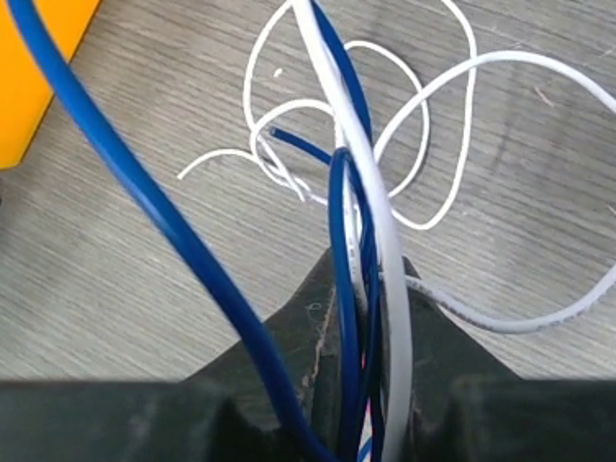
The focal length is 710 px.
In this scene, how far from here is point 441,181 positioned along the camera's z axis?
243mm

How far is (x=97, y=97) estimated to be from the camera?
295 mm

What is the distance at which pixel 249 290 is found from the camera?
28.2 centimetres

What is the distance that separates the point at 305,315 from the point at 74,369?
9.72 inches

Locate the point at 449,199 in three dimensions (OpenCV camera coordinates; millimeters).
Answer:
(49, -11, 242)

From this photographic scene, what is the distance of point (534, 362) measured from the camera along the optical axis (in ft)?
0.792

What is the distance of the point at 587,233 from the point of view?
0.226 m

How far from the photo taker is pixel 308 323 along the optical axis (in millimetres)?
103

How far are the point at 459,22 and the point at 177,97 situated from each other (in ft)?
0.373

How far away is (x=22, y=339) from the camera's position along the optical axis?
0.335 meters

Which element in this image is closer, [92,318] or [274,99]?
[274,99]

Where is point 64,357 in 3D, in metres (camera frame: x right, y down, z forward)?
(-0.106, 0.055, 0.327)

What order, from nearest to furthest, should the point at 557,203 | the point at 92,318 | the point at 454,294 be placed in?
the point at 557,203
the point at 454,294
the point at 92,318

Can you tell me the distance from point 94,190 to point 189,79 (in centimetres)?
6.6

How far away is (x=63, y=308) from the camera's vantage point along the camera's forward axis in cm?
32.2

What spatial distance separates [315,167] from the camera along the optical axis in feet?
0.858

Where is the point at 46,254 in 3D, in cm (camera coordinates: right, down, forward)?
(-11.2, 1.0, 32.0)

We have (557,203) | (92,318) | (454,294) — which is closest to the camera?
(557,203)

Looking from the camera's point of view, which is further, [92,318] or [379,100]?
[92,318]

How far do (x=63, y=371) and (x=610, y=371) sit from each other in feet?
0.756

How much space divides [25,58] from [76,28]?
0.024 m

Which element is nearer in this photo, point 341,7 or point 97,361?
point 341,7

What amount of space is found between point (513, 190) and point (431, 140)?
0.108ft
